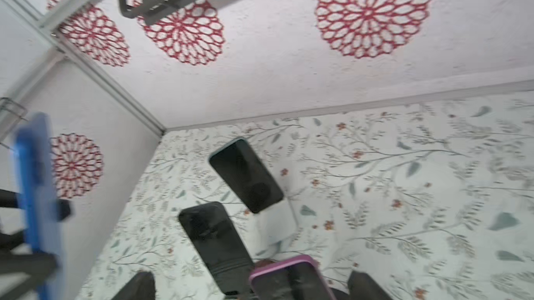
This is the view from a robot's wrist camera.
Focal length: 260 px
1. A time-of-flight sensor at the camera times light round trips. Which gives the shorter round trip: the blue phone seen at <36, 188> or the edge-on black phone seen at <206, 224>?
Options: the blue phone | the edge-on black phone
the blue phone
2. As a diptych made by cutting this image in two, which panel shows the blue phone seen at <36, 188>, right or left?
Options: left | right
left
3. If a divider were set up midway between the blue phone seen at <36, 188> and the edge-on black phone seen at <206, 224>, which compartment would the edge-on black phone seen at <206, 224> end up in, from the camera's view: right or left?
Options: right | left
right
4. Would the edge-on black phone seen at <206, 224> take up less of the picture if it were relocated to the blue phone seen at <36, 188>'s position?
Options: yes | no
no
